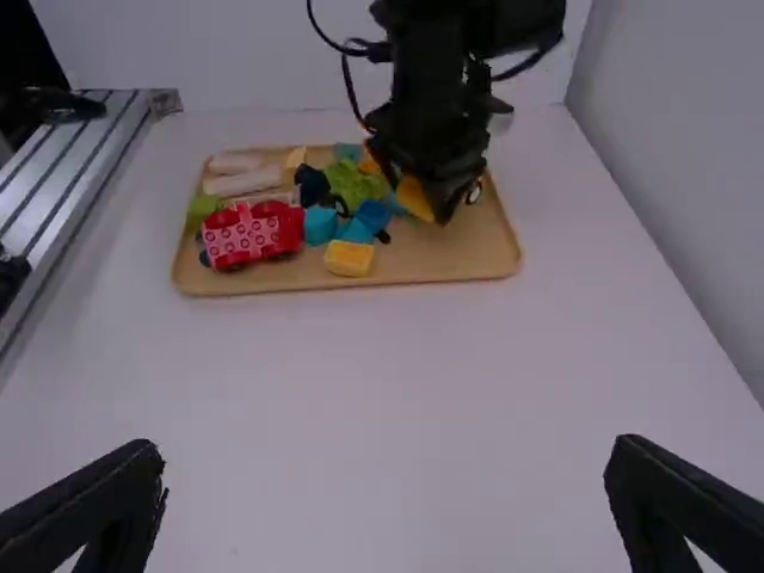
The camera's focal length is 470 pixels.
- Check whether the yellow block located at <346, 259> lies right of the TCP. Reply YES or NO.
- NO
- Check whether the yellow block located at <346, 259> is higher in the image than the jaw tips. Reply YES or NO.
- YES
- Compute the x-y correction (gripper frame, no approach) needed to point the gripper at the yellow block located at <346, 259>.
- 4.1 cm to the left; 11.0 cm down
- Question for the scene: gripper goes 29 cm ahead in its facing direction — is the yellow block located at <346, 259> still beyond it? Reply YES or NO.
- YES
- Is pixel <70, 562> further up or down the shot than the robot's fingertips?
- down
